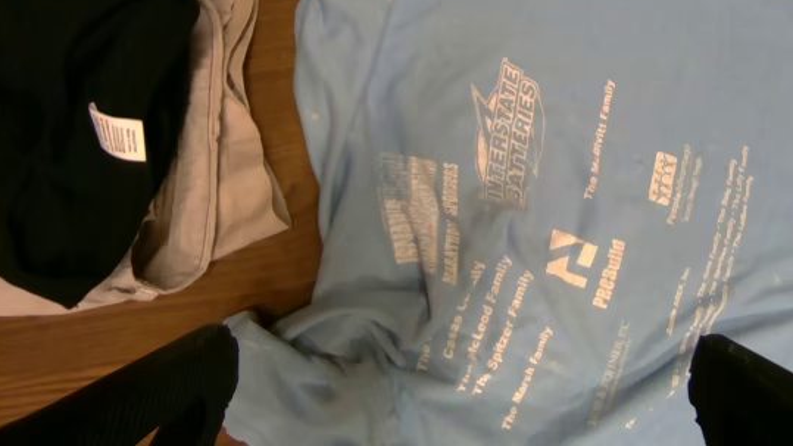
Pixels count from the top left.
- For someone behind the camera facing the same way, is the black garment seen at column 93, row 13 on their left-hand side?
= yes
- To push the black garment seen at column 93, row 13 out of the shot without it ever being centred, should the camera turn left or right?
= right
